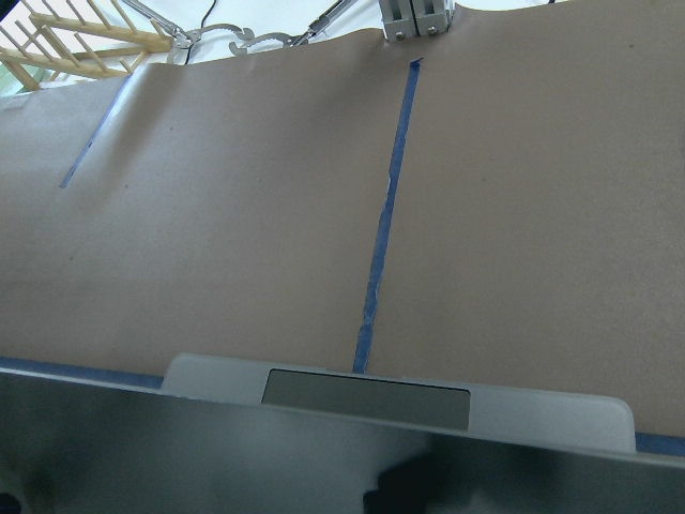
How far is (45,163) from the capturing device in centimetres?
61.6

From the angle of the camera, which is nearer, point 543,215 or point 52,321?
point 543,215

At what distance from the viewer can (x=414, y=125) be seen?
44.7 centimetres

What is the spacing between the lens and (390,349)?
33.6cm

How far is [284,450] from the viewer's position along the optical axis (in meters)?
0.166

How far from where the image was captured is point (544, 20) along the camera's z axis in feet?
1.537

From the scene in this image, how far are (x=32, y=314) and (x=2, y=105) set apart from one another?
461 millimetres

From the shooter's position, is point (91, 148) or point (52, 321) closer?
point (52, 321)

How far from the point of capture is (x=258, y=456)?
172 mm

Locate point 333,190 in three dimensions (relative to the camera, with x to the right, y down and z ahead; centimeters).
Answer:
(-0.9, -5.8, 43.6)

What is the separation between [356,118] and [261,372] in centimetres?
26.0

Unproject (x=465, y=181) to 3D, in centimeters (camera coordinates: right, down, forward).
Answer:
(9.7, -5.9, 39.5)

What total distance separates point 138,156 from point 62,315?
0.651ft

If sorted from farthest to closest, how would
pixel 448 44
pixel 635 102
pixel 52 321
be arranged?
pixel 448 44 > pixel 52 321 > pixel 635 102

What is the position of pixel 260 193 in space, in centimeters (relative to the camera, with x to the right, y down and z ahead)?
(-7.8, -5.8, 46.3)

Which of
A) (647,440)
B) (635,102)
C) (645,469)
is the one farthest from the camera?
(635,102)

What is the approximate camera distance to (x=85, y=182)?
566mm

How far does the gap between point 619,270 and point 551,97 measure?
0.172 metres

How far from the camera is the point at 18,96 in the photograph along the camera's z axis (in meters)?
0.752

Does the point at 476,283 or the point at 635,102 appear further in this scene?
the point at 635,102

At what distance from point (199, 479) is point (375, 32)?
496 millimetres

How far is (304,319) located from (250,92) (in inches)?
12.15

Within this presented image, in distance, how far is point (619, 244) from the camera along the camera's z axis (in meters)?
0.326
